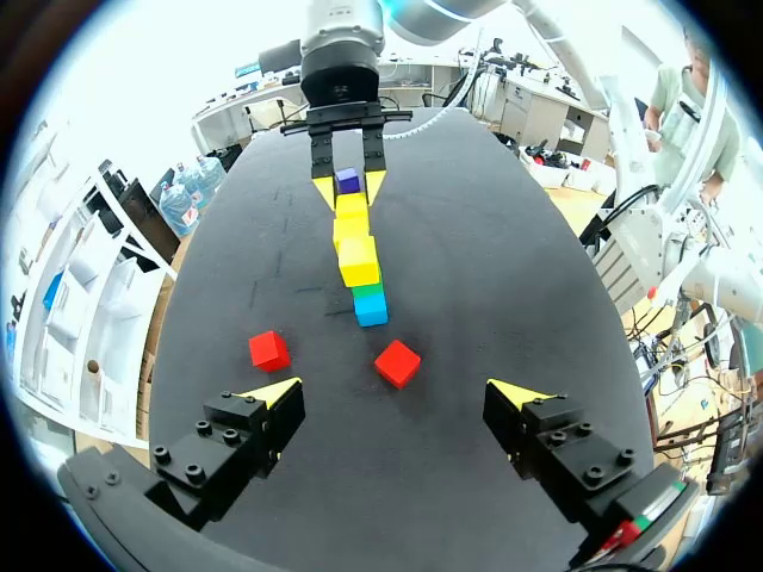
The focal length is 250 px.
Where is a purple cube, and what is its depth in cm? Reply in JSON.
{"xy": [348, 181], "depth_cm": 36.7}
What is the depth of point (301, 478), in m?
0.18
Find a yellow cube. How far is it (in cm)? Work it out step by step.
Position in the image: (359, 262)
Endpoints: (354, 237), (361, 285)
Span in pixels = sqrt((361 - 354)**2 + (285 - 237)**2) = 49 px
Real span ~ 4.2 cm
Distance from the camera = focal length * real span / span in pixels = 250 * 4.2 / 49 = 21.4 cm
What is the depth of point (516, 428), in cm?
7.1
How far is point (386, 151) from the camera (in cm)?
46.4
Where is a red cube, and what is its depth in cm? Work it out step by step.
Position in the image: (398, 364)
Endpoints: (383, 352), (413, 376)
Span in pixels = sqrt((413 - 383)**2 + (376 - 352)**2) = 38 px
Real span ~ 3.4 cm
Distance from the camera = focal length * real span / span in pixels = 250 * 3.4 / 38 = 22.4 cm
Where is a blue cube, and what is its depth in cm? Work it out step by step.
Position in the image: (370, 306)
Endpoints: (355, 313), (386, 308)
Span in pixels = sqrt((386 - 355)**2 + (313 - 308)**2) = 31 px
Real span ~ 3.0 cm
Distance from the camera = focal length * real span / span in pixels = 250 * 3.0 / 31 = 24.2 cm
